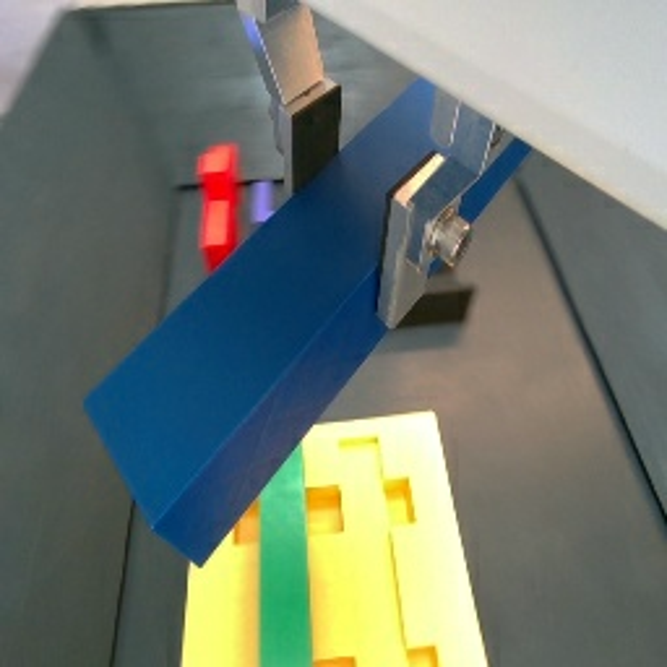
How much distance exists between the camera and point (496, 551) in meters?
0.394

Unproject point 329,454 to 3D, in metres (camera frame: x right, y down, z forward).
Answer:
(0.004, 0.083, 0.382)

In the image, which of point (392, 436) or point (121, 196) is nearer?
point (392, 436)

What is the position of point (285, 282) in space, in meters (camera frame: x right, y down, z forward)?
(-0.014, -0.014, 0.141)

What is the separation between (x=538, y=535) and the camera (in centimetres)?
40.1

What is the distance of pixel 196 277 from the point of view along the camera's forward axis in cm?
55.7

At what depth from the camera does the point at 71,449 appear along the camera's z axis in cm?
37.8

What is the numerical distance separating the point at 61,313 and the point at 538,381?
0.531m

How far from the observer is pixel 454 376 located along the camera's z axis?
485mm

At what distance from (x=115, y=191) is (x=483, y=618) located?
0.557 metres

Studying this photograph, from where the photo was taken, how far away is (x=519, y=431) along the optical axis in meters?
0.452

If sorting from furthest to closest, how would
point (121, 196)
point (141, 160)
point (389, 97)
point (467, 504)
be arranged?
point (389, 97) → point (141, 160) → point (121, 196) → point (467, 504)

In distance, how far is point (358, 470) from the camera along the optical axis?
1.251 feet

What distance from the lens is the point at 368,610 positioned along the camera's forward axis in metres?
0.326

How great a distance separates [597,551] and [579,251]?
0.299m

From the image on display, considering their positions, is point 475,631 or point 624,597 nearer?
point 475,631

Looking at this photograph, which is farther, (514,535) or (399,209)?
(514,535)

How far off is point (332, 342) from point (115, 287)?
0.422 m

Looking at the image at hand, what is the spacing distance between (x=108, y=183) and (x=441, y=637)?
0.534 m

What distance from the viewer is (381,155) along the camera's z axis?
17.0 centimetres

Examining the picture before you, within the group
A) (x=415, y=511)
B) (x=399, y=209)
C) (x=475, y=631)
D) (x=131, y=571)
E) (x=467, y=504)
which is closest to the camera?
(x=399, y=209)

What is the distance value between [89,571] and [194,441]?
12.63 inches

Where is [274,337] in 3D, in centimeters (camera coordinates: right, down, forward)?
(-1.6, 0.0, 13.1)
